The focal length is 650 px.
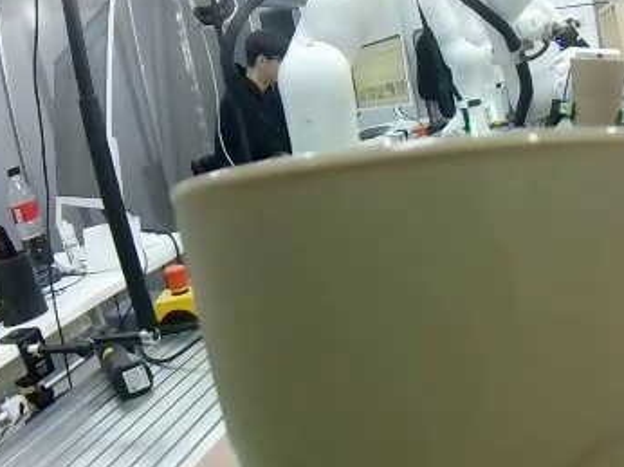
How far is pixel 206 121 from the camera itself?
5728 mm

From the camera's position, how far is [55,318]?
0.936 meters

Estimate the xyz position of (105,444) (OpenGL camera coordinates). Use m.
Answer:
(-0.252, -0.244, -0.716)

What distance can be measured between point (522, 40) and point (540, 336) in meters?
1.186

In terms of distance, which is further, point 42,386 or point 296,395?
point 42,386

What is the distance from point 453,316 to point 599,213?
2.0 cm

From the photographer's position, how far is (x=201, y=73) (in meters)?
5.675

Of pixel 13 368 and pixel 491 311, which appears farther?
pixel 13 368

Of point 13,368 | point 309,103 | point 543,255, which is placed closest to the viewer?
point 543,255

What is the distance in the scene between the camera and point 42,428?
803 mm

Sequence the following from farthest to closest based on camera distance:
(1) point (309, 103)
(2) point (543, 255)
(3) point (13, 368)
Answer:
(1) point (309, 103) → (3) point (13, 368) → (2) point (543, 255)

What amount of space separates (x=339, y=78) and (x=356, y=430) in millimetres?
910

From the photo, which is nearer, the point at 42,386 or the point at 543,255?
the point at 543,255

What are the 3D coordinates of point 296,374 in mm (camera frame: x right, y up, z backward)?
(-2, -16, -72)

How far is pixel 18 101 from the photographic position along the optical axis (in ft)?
12.738

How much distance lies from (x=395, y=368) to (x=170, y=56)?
18.566 feet

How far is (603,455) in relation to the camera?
0.235ft

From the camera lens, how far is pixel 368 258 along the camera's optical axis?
65mm

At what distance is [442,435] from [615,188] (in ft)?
0.112

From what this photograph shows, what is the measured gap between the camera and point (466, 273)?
64 mm

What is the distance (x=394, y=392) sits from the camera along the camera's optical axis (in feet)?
0.222

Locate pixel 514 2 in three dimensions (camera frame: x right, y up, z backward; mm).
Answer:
(359, 431, -1093)

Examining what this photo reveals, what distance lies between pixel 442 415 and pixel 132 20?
536.3 cm
